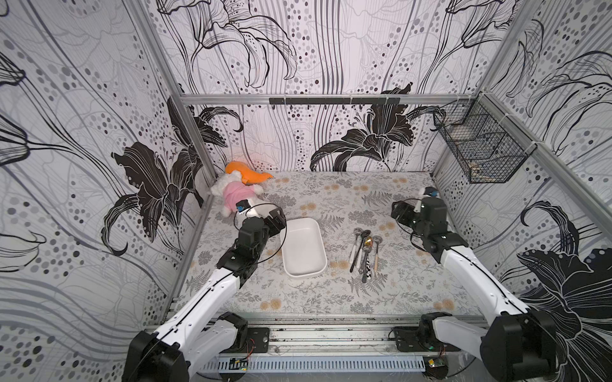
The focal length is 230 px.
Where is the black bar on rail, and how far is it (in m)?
(282, 101), 0.927 m
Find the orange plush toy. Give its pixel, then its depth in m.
(248, 175), 1.174 m
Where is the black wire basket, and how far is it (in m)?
(484, 142), 0.900 m
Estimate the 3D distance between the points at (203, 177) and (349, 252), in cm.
81.9
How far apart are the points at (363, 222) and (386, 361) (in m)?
0.514
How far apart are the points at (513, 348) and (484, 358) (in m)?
0.074
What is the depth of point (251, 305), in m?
0.830
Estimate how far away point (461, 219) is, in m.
1.070
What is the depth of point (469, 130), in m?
0.905
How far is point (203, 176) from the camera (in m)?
1.188
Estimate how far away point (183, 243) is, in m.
1.010
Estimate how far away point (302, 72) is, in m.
0.877
